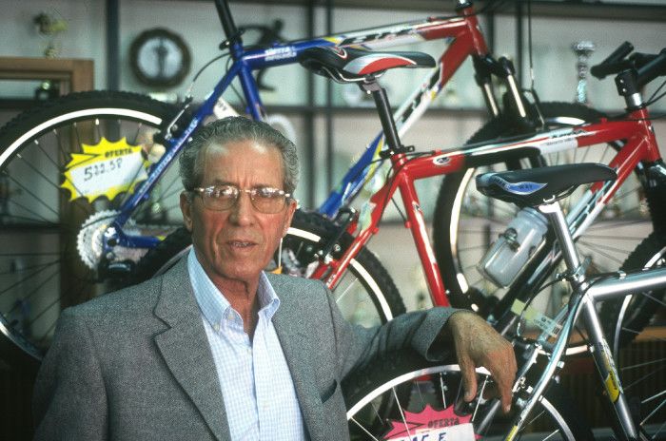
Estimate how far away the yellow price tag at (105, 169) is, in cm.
211.9
